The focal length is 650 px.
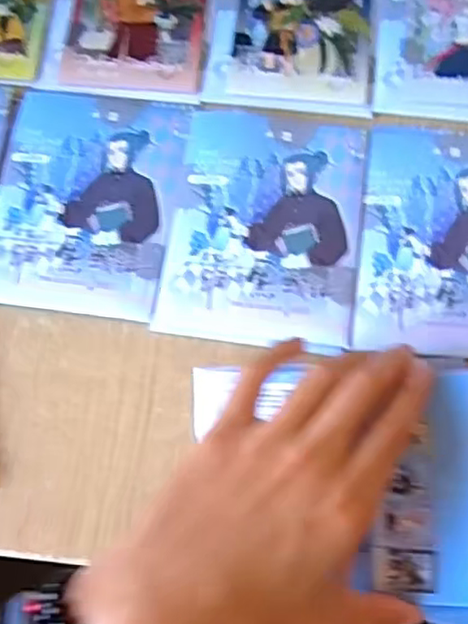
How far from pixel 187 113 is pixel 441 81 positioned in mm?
162

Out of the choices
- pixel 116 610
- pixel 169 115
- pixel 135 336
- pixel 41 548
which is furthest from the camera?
pixel 169 115

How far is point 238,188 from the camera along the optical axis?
1.272ft

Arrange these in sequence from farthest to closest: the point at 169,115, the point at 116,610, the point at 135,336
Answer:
the point at 169,115
the point at 135,336
the point at 116,610

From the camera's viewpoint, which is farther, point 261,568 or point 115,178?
point 115,178

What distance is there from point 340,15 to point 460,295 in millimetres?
210

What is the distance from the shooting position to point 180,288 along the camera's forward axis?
368 mm

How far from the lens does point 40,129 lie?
0.412 metres

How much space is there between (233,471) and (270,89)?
0.267 m

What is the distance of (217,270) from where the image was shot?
371 mm

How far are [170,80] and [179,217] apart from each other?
10.2 cm

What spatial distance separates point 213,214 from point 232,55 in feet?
0.393

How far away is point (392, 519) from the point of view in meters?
0.290

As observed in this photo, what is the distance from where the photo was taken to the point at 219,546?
231 millimetres

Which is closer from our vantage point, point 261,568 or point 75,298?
point 261,568

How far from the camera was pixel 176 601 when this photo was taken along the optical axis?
8.78 inches

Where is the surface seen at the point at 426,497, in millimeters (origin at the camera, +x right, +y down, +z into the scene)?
(89, 86, 289)

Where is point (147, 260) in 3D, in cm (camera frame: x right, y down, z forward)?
(-4.9, -2.9, 37.6)

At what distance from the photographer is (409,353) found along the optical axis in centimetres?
31.2

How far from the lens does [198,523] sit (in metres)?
0.237

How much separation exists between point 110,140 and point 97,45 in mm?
78

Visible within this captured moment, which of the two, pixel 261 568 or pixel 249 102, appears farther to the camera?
pixel 249 102

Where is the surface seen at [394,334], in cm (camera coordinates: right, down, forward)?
(8.8, 1.2, 35.3)
